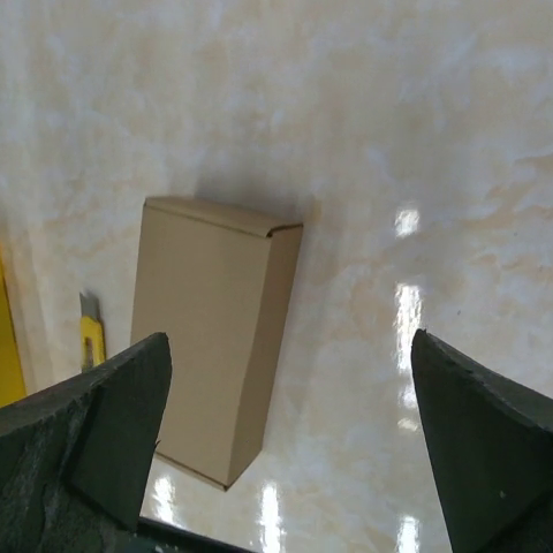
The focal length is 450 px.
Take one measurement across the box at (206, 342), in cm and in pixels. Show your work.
Actual size ≈ 10.1 cm
Opposite edges: (132, 329), (277, 356)
Size in pixels = √((277 − 132)² + (356 − 329)²) = 147 px
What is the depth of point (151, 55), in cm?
32.7
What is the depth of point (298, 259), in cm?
30.9
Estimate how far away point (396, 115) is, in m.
0.268
